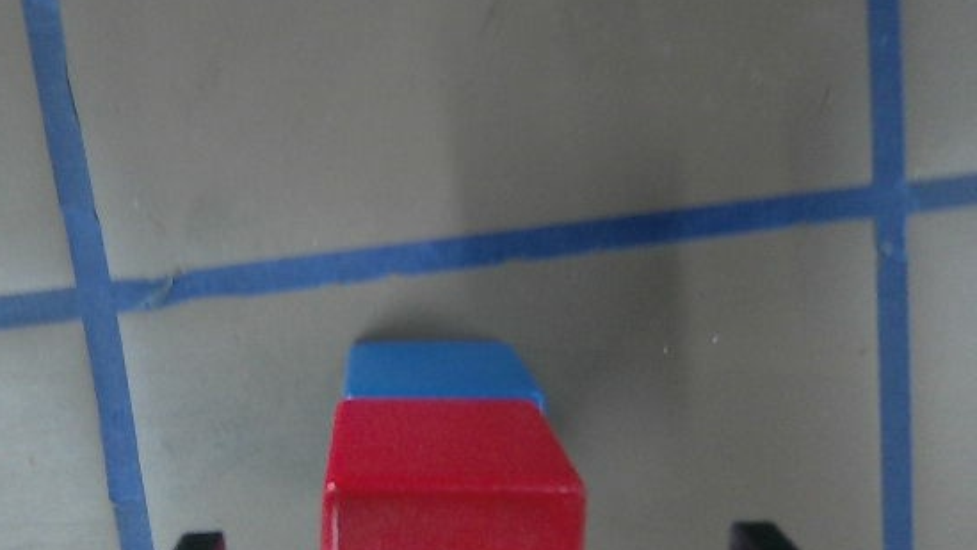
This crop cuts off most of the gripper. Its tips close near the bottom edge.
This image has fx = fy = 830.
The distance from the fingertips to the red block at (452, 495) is 1.5 cm.
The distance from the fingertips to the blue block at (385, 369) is 6.5 cm.
